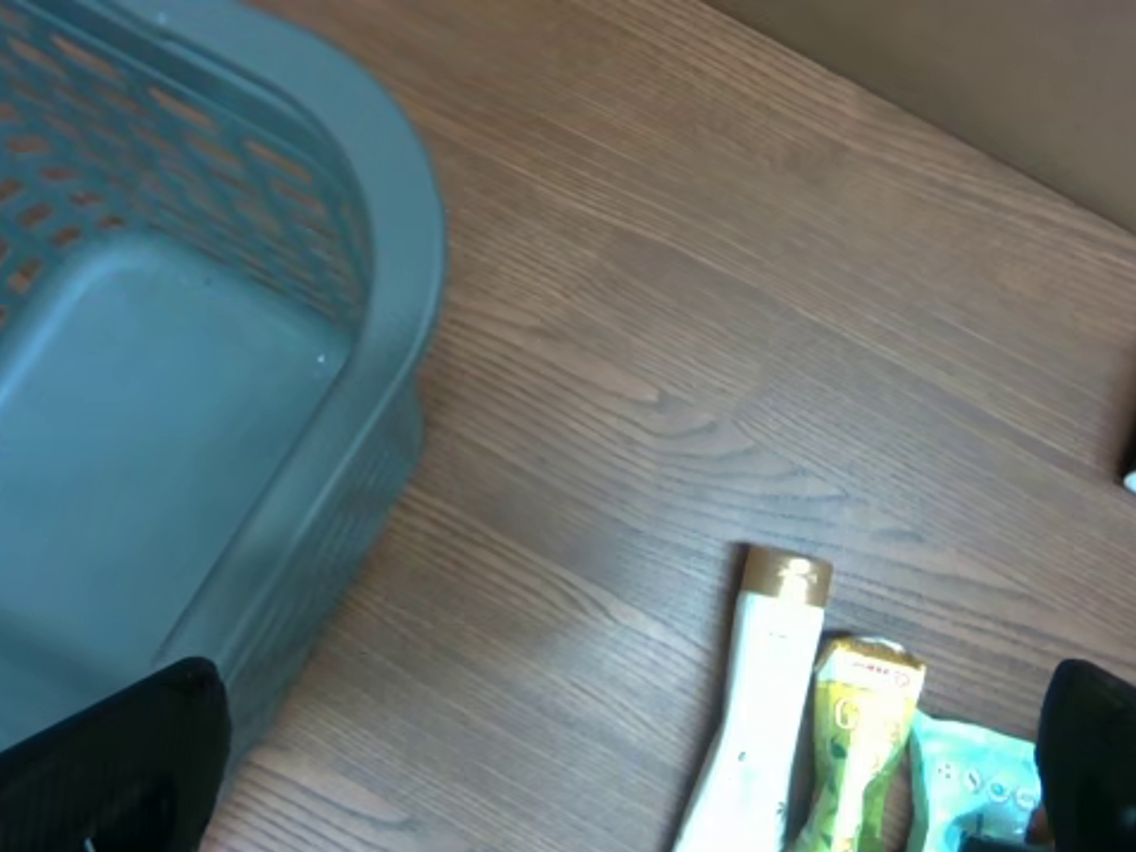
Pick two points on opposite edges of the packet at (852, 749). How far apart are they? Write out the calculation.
Physical size ≈ 4.6 cm
Edge pixels: (812, 744), (899, 756)
Size in pixels = √((899 − 812)² + (756 − 744)²) = 88 px
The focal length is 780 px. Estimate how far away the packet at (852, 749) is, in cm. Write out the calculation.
Distance = focal length × physical size ÷ size in pixels = 780 × 4.6 ÷ 88 = 40.8 cm
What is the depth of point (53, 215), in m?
0.41
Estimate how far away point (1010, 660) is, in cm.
46.7
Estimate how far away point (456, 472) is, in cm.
46.0
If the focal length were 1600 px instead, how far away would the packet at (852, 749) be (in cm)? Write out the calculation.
Distance = focal length × physical size ÷ size in pixels = 1600 × 4.6 ÷ 88 = 83.6 cm
